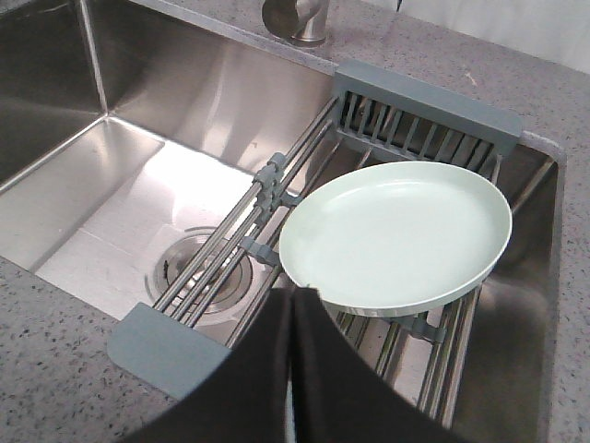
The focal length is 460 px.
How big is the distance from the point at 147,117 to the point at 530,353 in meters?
0.558

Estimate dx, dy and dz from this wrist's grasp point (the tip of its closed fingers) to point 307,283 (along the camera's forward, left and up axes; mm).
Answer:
(233, -9, -30)

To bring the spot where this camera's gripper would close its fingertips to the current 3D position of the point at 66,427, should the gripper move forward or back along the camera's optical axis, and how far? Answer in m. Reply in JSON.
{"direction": "forward", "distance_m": 0.090}

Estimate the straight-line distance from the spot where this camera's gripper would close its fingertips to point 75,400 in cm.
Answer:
15.7

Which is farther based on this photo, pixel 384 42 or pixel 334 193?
pixel 384 42

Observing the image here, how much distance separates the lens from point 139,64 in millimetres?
606

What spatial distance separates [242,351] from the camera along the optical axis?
0.278ft

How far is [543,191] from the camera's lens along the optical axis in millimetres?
426

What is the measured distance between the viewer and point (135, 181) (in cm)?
61.5

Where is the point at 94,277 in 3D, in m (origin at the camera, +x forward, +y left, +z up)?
(0.506, 0.221, -0.078)

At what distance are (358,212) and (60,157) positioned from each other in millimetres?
433

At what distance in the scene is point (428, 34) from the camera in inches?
22.61

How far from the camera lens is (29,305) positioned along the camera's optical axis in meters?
0.252

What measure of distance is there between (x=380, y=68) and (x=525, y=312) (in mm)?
288

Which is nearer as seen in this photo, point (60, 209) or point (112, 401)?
point (112, 401)

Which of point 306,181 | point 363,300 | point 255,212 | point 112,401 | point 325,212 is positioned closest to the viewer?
point 112,401

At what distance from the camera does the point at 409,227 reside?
0.393 m

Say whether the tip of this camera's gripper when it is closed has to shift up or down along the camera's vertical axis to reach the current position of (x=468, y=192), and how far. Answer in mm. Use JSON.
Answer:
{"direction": "up", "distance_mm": 42}

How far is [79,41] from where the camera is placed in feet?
1.971

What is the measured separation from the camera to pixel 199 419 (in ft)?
0.206

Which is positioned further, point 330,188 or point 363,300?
point 330,188

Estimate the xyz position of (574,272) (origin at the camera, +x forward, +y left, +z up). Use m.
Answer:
(0.323, -0.194, -0.047)

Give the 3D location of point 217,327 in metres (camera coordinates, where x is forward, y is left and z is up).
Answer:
(0.492, 0.084, -0.130)

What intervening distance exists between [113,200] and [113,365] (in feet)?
1.278

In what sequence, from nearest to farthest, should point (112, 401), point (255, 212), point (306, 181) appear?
point (112, 401)
point (255, 212)
point (306, 181)

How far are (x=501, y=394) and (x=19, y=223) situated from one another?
0.526 metres

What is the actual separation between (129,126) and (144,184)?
11.7 centimetres
